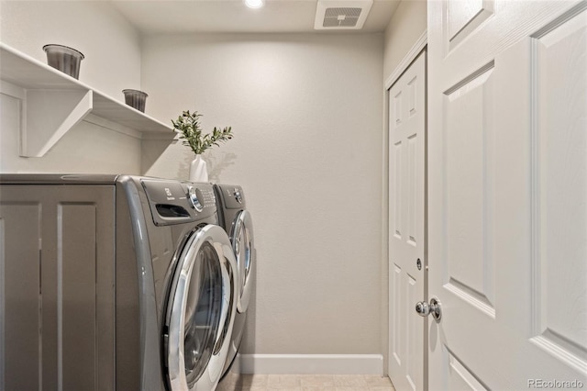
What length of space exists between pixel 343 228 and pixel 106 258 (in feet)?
5.81

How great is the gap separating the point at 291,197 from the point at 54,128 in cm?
144

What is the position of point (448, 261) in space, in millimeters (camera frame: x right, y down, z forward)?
(422, 179, 946)

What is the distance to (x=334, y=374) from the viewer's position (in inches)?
94.7

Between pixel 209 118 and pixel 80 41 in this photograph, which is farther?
pixel 209 118

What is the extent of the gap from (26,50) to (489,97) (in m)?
1.74

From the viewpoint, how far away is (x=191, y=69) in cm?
243

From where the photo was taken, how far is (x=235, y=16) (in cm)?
218

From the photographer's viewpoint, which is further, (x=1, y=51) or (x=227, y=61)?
(x=227, y=61)

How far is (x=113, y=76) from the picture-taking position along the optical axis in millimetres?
2076

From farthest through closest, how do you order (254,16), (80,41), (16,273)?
(254,16)
(80,41)
(16,273)

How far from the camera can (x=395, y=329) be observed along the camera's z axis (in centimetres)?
221

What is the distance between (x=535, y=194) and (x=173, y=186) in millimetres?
899

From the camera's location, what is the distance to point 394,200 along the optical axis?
2229 millimetres

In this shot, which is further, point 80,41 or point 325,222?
point 325,222

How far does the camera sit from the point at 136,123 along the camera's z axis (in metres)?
2.10

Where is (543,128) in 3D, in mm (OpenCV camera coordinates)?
(435, -116, 603)

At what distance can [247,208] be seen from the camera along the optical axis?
243 centimetres

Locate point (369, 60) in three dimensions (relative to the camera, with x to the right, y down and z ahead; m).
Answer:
(0.53, -0.94, 2.42)

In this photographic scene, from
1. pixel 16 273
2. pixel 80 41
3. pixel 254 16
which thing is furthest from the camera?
pixel 254 16

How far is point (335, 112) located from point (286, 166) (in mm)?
510

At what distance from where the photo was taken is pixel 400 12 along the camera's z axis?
6.59 ft

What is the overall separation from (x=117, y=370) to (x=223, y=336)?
563mm
